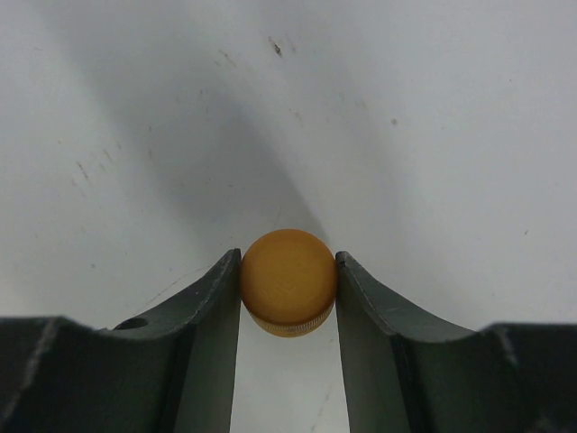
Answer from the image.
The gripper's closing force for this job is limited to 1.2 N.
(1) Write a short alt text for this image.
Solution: Round orange object between black gripper fingers against a pale, marked surface.
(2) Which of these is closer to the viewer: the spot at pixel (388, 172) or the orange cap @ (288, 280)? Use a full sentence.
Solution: Checking the spot at pixel (388, 172) against the orange cap @ (288, 280), the one with less depth is the orange cap @ (288, 280).
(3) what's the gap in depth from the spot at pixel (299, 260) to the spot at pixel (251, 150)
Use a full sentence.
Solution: The depth of the spot at pixel (251, 150) minus the depth of the spot at pixel (299, 260) comes out to 1.2 inches.
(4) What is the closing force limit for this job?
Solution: The closing force limit is 1.2 N.
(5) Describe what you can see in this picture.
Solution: A round orange object sits between two black gripper fingers, with a pale, scuffed surface in the background.
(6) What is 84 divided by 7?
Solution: 12
